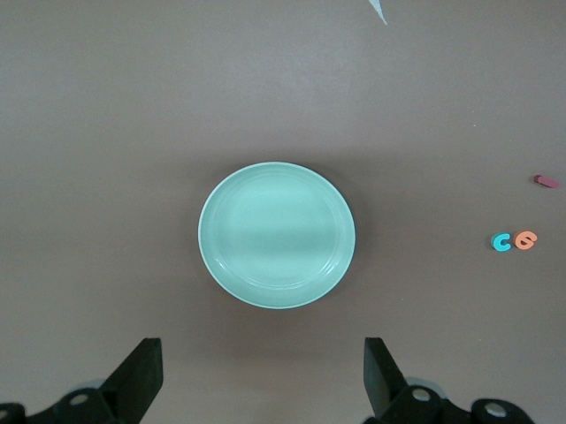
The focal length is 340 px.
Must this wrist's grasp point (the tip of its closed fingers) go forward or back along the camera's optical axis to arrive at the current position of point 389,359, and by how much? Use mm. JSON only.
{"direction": "back", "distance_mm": 36}

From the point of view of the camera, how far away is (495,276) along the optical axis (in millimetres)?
463

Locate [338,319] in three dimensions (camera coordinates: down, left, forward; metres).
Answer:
(0.148, -0.075, 0.490)

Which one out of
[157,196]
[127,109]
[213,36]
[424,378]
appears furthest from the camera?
[424,378]

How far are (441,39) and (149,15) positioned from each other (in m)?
0.332

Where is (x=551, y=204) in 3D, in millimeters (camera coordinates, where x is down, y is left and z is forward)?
(-14, -337, 431)

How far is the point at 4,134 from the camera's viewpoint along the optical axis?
1.419 ft

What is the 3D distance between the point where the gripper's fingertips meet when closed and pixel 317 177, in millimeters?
272

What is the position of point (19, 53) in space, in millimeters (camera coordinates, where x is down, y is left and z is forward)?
(-193, 315, 404)

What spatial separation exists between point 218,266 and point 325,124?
0.228 meters

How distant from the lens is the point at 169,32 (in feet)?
1.283

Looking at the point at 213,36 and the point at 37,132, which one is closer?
the point at 213,36

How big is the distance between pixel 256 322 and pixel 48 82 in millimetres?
410

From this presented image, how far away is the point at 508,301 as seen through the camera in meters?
0.472

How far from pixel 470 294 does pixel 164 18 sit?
0.523 m

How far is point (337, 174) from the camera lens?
0.431 meters

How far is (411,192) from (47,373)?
0.615 metres

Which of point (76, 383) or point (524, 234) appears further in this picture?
point (76, 383)

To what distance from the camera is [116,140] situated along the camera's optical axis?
0.429m

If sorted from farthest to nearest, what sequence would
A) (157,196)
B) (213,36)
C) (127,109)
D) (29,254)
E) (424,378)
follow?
(424,378) > (29,254) > (157,196) > (127,109) > (213,36)

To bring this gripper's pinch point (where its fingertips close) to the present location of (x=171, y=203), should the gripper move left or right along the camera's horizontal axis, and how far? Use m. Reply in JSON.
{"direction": "left", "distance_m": 0.141}

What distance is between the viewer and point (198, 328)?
50.4 cm

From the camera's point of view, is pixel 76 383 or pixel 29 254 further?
pixel 76 383

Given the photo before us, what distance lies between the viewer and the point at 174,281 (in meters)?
0.483

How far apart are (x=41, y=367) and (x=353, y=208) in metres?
0.542

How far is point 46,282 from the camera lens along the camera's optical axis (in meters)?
0.492

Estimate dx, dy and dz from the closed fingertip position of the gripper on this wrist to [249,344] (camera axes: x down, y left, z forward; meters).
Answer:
(0.130, 0.043, 0.345)
